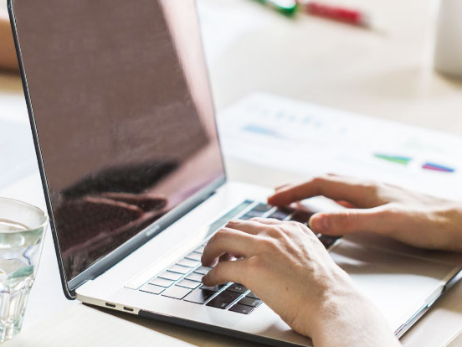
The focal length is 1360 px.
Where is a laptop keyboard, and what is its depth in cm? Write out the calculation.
Pixel: (194, 271)
Edge pixels: (127, 287), (310, 214)
Apparent span = sqrt((310 - 127)^2 + (287 - 214)^2) = 197 px
True span ≈ 13.9 cm
Distance from the camera = focal length * true span / apparent span = 1360 * 13.9 / 197 = 96.0 cm
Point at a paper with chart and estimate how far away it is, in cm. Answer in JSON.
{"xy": [358, 146], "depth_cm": 127.2}
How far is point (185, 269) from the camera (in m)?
0.99
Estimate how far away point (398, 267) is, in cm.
101.5
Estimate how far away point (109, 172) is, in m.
1.00
